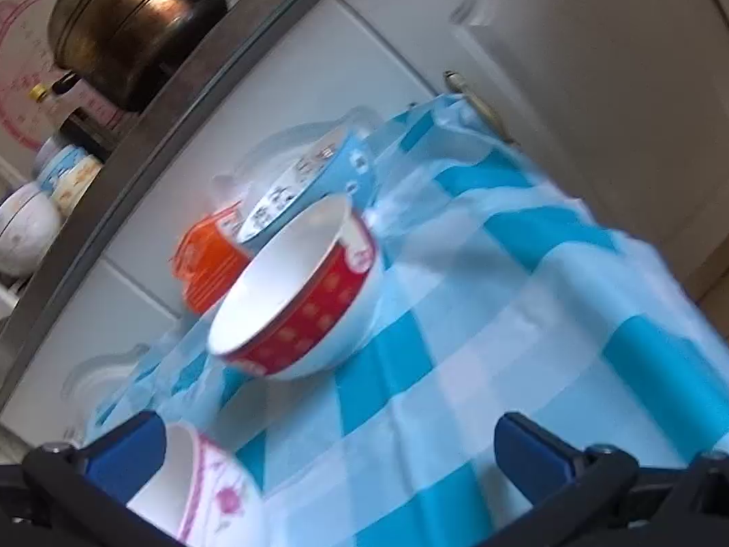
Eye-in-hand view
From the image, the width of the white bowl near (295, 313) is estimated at 3.5 inches.
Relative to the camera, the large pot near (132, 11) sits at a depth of 21.4 inches.
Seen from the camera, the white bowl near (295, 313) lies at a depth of 8.6 inches.
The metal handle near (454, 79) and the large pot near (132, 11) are 16.4 inches apart.
